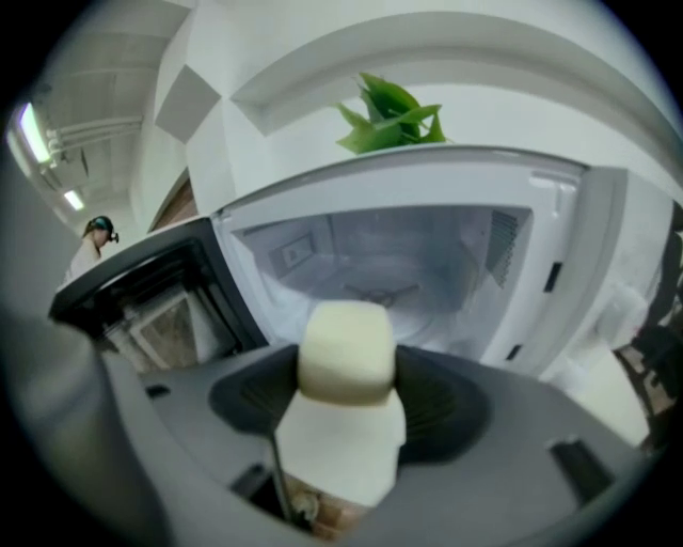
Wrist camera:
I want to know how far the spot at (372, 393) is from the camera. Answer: 7.3 cm
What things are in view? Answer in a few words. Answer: Microwave, green plant, gripper, person, ceiling lights
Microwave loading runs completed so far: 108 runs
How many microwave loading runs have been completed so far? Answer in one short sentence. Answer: So far, 108 runs have been completed.
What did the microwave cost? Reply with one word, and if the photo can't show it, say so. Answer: Unknown
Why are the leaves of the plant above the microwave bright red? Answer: They're green, not red.
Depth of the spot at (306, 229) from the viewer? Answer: 36.2 cm
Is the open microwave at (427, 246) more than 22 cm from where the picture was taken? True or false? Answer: true
